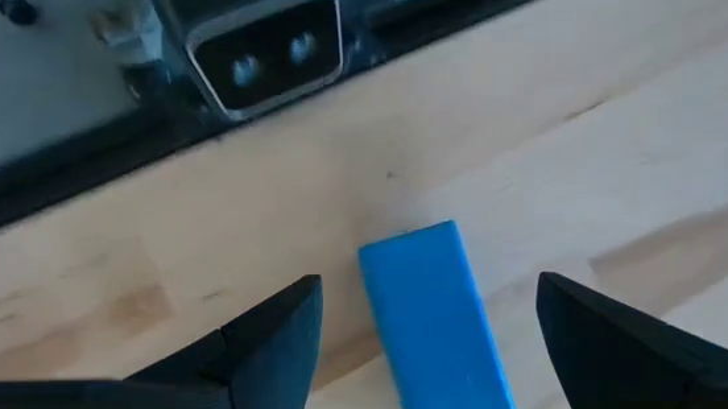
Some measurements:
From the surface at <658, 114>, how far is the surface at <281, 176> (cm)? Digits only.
15.9
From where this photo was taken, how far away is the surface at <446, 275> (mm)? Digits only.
125
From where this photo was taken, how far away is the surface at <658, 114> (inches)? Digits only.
6.9
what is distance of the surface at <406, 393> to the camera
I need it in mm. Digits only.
118
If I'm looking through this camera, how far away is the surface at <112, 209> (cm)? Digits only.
15.6
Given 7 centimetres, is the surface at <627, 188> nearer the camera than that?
No.
